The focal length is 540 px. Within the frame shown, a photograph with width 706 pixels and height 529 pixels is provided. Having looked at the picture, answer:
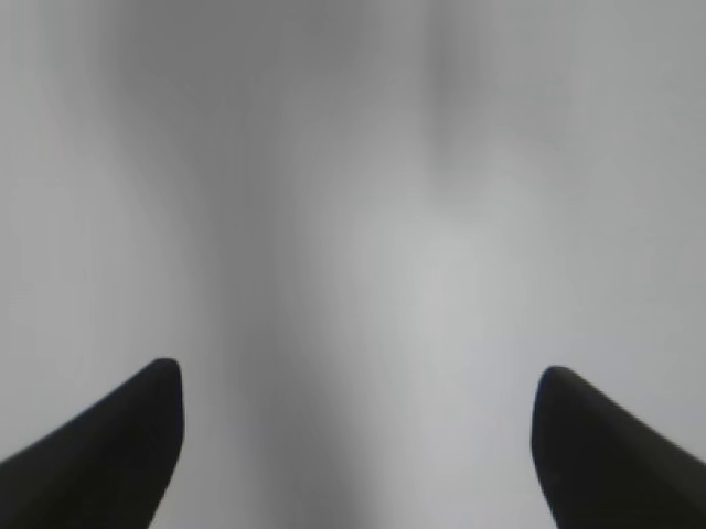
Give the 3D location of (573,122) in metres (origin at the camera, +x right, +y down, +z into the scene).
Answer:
(0.078, -0.044, 0.194)

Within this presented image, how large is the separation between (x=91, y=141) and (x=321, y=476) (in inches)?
6.51

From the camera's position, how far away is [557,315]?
0.691 feet

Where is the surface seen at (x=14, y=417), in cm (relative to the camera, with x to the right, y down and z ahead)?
(-14.6, 7.4, 23.7)

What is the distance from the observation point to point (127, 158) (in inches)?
8.09

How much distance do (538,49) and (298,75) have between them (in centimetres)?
8.4

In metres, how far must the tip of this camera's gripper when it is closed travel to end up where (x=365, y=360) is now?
0.10

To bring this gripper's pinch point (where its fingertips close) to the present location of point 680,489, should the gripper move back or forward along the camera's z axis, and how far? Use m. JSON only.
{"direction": "back", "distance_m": 0.045}

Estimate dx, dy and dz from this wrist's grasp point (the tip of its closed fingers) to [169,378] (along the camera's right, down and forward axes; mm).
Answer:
(-39, -5, -11)

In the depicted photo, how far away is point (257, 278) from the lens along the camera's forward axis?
0.703 ft

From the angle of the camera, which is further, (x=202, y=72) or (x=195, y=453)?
(x=195, y=453)

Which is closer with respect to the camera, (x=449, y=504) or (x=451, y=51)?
(x=451, y=51)

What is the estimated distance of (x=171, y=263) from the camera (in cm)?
21.5

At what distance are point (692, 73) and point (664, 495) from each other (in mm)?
164

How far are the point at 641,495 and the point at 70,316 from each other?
0.699ft

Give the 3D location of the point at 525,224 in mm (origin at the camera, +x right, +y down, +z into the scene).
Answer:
(65, -8, 203)

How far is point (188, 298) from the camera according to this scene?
0.715ft

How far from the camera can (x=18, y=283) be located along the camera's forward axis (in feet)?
0.72

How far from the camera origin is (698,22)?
18.4 centimetres

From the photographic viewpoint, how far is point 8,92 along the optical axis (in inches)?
7.95

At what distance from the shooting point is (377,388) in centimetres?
22.3

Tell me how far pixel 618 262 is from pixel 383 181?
0.305 feet

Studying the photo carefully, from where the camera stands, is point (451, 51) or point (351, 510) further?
point (351, 510)

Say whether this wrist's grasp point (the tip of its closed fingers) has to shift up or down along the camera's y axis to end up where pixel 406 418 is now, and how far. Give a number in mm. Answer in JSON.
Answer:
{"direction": "down", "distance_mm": 40}

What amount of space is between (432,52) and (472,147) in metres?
0.04
